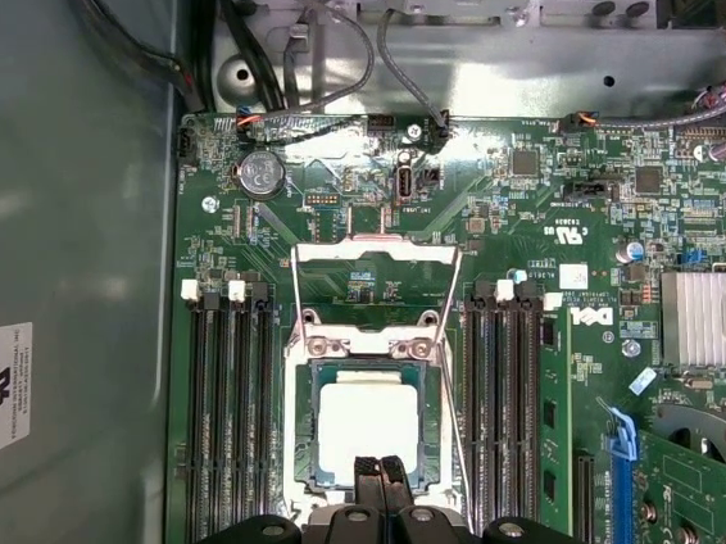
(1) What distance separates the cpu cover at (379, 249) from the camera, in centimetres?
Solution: 18.1
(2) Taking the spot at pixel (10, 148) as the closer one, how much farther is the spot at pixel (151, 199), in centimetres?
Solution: 9.2
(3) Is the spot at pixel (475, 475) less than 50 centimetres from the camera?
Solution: yes
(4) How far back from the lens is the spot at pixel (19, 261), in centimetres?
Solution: 12.5
